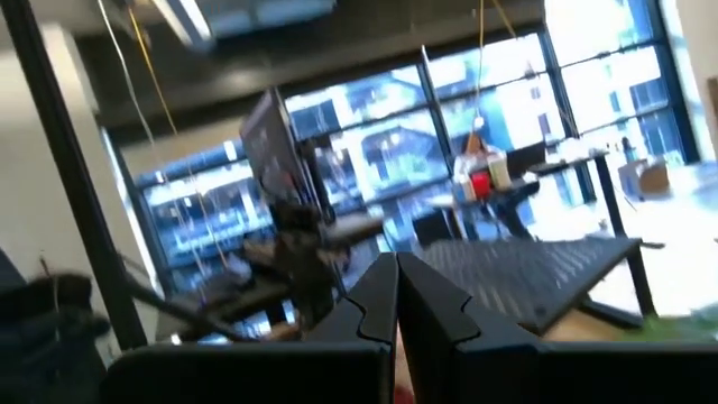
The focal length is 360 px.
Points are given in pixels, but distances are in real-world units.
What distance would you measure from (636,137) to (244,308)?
4588 millimetres

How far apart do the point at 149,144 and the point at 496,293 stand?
11.871 feet

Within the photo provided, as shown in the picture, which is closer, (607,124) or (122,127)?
(122,127)

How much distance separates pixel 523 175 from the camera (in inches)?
107.75

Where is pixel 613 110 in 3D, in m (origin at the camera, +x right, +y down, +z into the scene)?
(2.686, -0.994, 3.918)

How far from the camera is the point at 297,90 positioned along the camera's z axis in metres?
3.38

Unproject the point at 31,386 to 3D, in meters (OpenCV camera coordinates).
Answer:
(-0.658, 0.363, 0.708)

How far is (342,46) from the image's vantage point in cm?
334.9

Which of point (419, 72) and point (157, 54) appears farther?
point (419, 72)

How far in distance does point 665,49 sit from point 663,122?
780 millimetres

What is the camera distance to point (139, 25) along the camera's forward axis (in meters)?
3.07

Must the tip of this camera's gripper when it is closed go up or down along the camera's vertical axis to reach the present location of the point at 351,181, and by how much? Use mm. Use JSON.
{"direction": "up", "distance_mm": 222}

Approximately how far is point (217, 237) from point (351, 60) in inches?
83.49

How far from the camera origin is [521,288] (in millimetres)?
357

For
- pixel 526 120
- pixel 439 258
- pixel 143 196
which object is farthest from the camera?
pixel 526 120

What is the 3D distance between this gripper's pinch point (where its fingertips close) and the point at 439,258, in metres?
0.47

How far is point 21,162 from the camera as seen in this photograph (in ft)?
8.57

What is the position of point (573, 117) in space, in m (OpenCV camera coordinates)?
(2.213, -0.902, 3.850)

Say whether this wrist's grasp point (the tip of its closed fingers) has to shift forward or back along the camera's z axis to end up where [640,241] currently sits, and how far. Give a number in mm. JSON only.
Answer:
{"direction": "forward", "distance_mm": 285}

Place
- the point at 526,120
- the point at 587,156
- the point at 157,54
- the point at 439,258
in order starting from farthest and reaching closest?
the point at 526,120
the point at 157,54
the point at 587,156
the point at 439,258

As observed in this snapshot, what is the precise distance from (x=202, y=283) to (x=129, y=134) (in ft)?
8.33

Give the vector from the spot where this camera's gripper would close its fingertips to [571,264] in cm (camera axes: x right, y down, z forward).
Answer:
(20.6, 4.7, 27.1)

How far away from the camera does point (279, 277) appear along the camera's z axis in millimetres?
1138

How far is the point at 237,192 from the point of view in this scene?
3486 mm

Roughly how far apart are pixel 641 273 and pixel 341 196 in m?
3.25

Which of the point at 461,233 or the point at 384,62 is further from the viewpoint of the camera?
the point at 384,62

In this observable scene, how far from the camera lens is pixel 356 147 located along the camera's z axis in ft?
11.72
